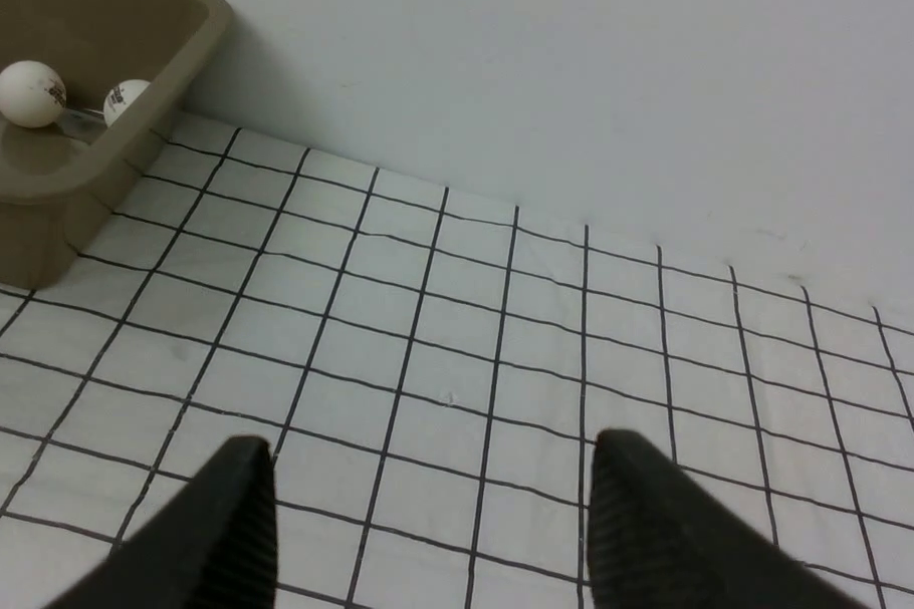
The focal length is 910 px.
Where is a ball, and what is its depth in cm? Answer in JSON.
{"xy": [30, 85], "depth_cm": 53.2}
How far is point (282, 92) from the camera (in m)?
0.584
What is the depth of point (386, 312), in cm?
50.0
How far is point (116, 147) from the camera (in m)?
0.416
